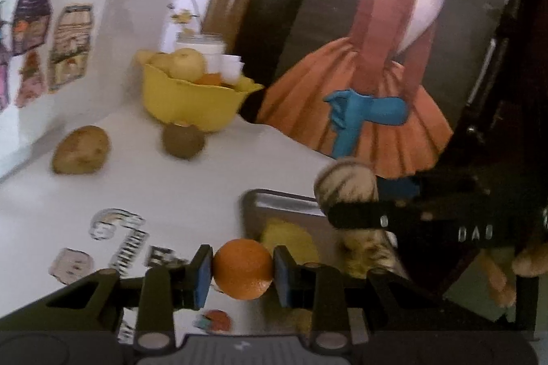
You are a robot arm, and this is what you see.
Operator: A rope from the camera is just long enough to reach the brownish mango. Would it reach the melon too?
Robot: Yes
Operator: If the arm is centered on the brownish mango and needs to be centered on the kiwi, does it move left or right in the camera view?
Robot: Right
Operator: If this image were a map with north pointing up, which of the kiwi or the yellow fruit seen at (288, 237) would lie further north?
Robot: The kiwi
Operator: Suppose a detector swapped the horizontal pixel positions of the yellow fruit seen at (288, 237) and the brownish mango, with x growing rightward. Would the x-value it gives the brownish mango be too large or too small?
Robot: Too large
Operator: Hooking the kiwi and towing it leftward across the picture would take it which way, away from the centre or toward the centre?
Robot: Away from the centre
